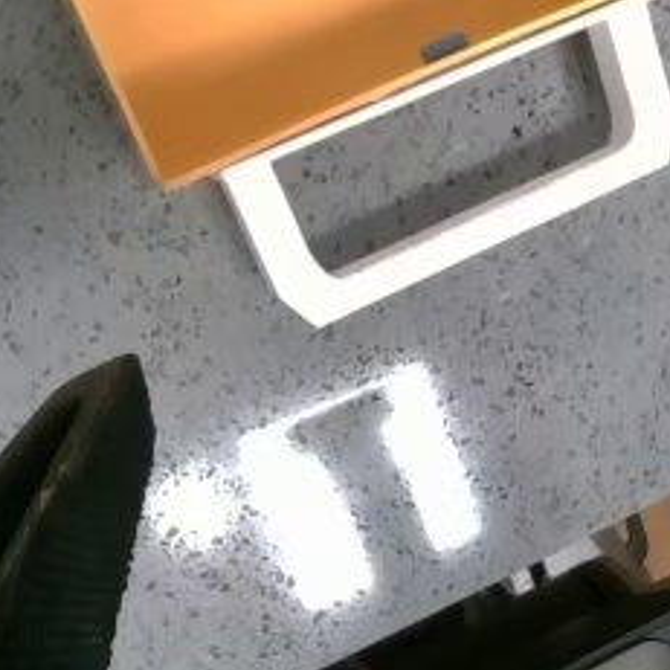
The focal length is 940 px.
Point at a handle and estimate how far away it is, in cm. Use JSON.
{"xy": [329, 294], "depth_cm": 28.9}
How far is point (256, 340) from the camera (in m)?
0.32
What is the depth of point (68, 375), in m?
0.30
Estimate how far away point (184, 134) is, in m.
0.28
